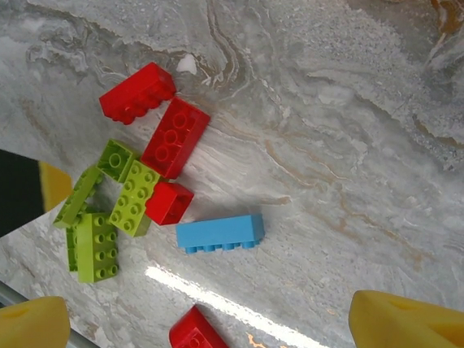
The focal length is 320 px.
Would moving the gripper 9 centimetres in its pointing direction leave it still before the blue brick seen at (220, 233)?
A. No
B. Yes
B
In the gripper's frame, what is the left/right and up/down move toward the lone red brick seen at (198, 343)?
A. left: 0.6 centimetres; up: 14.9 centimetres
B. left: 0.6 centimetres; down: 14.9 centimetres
B
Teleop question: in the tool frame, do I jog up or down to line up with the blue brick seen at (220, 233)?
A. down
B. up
A
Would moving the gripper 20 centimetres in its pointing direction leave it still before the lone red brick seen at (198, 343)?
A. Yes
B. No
B
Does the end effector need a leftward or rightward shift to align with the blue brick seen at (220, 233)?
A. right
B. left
A
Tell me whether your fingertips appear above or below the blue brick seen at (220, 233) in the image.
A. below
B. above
A
